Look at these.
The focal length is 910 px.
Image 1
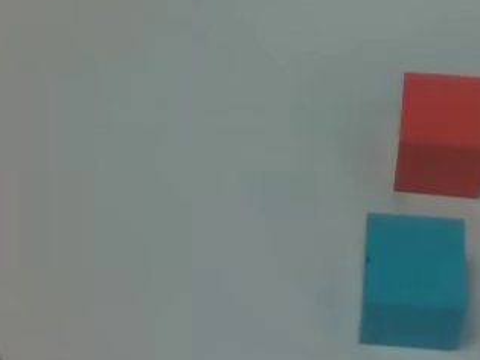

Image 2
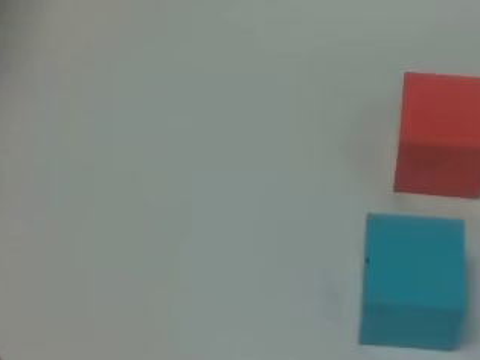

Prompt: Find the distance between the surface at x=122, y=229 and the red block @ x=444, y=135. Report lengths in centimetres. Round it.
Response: 15 cm

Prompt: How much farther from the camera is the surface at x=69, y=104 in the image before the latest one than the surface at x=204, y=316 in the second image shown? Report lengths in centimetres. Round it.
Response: 8 cm

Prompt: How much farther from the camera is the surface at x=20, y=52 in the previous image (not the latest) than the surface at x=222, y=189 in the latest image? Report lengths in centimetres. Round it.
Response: 6 cm

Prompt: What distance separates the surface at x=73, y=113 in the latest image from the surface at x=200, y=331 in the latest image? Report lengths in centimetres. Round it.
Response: 14 cm

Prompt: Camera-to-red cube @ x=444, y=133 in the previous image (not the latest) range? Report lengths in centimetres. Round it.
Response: 38 cm

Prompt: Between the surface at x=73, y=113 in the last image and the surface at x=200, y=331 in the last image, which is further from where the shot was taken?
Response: the surface at x=73, y=113 in the last image

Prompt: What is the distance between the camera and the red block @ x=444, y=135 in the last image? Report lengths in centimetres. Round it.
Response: 38 cm

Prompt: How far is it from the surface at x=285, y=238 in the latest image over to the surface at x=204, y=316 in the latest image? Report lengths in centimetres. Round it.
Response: 5 cm

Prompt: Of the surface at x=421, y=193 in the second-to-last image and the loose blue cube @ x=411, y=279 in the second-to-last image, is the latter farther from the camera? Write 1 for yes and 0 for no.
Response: 0

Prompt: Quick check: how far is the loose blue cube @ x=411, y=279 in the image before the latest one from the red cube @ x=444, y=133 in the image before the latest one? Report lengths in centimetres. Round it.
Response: 7 cm

